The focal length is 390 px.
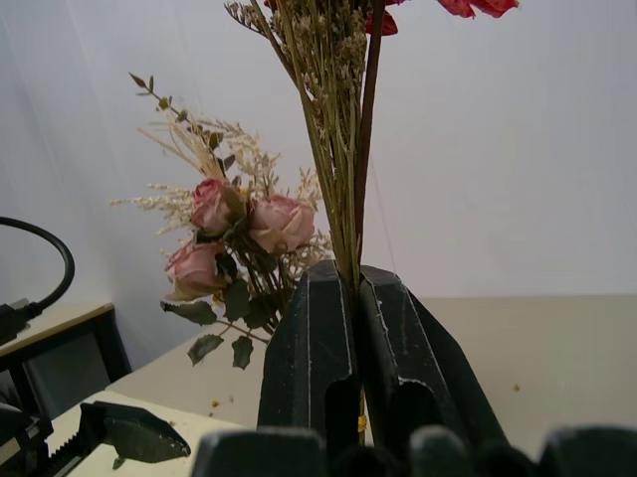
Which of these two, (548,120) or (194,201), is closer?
(194,201)

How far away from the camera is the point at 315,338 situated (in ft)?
0.211

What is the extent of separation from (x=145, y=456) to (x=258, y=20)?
0.679 ft

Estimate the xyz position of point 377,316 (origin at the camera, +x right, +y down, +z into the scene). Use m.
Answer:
(0.011, 0.014, 0.070)

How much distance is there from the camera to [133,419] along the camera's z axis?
7.90 inches

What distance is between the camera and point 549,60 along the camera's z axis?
52.2 centimetres

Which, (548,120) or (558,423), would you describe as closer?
(558,423)

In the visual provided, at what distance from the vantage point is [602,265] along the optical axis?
0.568m

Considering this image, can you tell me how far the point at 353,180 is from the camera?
8.5cm

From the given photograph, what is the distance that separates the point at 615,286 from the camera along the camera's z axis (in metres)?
0.567

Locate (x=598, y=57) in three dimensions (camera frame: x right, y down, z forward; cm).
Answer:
(35.9, -22.8, 49.8)

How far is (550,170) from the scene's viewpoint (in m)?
0.564

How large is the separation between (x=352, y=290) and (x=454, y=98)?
59.6cm

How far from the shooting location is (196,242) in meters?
0.265

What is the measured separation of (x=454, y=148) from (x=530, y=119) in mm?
112

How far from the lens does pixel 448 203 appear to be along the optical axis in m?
0.656

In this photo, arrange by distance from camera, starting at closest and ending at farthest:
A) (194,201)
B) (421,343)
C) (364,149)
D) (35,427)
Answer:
(421,343) → (364,149) → (35,427) → (194,201)

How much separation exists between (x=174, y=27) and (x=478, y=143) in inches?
24.98

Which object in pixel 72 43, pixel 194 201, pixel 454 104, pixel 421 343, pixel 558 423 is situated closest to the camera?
pixel 421 343

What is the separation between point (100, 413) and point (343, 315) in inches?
8.21

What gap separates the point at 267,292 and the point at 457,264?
0.485 meters

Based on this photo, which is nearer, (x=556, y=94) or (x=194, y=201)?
(x=194, y=201)

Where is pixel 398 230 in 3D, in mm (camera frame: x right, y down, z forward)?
(152, -12, 718)
